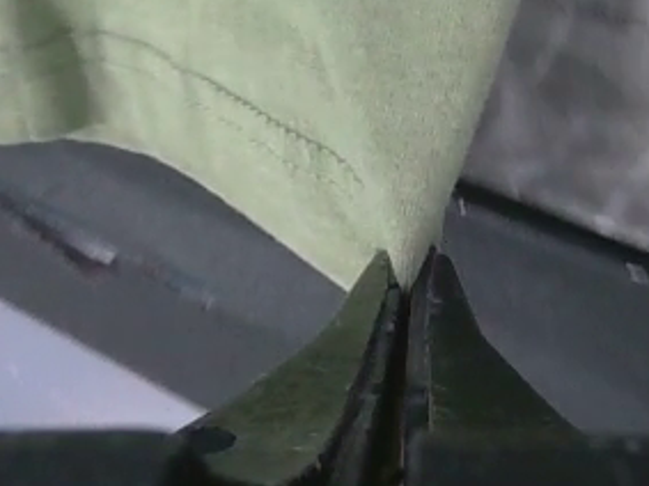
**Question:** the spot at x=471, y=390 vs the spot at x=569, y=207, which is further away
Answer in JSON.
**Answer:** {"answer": "spot at x=569, y=207"}

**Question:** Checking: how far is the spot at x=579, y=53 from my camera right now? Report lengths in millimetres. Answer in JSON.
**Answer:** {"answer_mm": 144}

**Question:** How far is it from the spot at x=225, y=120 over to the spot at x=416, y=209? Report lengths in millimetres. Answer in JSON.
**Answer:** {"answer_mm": 51}

